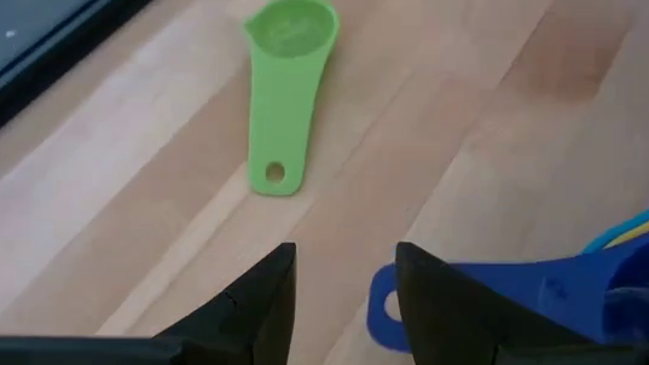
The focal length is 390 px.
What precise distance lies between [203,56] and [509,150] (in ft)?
0.63

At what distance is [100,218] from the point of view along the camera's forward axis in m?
0.20

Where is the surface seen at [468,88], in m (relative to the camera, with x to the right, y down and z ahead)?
(0.083, -0.054, 0.231)

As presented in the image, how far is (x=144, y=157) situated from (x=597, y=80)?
26.3 cm

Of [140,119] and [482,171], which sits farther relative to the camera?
[140,119]

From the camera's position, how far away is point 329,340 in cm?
17.0

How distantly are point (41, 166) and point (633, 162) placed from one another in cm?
32.1

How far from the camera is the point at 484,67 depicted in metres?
0.24

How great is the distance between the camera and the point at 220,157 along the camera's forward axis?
0.709ft

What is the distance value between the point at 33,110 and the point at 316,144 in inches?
7.19

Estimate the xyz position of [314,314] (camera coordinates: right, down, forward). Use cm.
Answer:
(-0.5, 6.0, 17.5)

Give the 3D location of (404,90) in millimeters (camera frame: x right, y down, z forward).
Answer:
(46, -54, 233)

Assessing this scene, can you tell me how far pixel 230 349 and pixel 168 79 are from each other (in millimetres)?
233

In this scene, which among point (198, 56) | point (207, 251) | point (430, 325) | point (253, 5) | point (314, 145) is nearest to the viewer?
point (430, 325)

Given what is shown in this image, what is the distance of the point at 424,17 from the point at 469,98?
7.0 centimetres

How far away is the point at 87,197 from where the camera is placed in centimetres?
20.7

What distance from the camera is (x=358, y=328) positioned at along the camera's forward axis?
171 mm

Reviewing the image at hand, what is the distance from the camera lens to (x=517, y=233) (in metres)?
0.19

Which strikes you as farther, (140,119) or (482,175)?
(140,119)

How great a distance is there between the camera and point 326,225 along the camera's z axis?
0.20 meters

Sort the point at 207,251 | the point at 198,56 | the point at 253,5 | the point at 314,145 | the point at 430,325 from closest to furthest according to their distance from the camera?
the point at 430,325 → the point at 207,251 → the point at 314,145 → the point at 198,56 → the point at 253,5

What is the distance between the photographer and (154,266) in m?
0.19
